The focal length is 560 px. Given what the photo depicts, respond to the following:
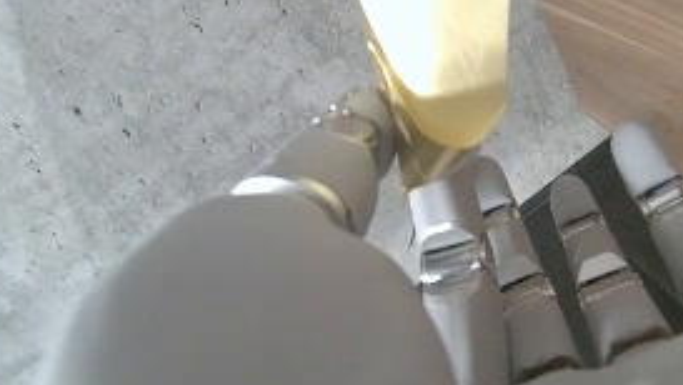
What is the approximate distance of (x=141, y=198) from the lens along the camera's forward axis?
85.8cm

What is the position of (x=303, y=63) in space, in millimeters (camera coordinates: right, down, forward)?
(-42, -158, 799)

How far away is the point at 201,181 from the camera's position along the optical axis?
85.3 cm

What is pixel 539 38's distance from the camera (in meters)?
0.793

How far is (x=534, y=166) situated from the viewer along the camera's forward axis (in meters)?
0.861

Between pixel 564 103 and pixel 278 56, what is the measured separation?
1.393 ft

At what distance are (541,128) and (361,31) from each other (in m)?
0.306

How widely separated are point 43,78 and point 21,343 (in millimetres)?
370

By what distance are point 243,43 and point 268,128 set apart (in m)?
0.107

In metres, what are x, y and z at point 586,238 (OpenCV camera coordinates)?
(0.069, 0.012, 0.147)

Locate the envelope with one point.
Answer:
[421, 11]

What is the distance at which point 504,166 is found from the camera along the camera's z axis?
2.827 ft

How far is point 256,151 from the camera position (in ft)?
2.756

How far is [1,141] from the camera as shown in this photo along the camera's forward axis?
82.1cm

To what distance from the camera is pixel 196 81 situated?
31.65 inches
